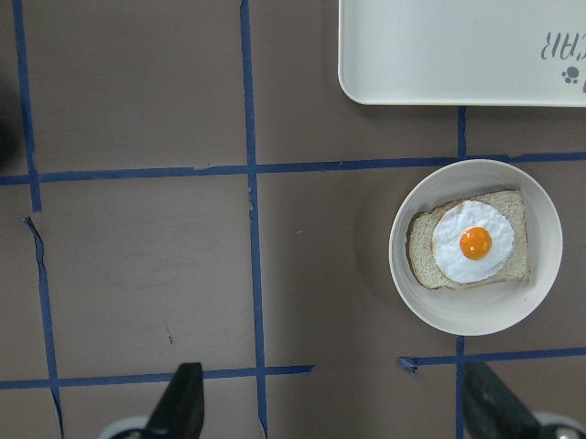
how wide the plate at pixel x=489, y=308 is? (Unit: cm)
19.7 centimetres.

please estimate depth for the bread
(Unit: cm)
47.6 centimetres.

What's the camera's distance to the plate at pixel x=489, y=308? (Unit: cm)
49.7 centimetres.

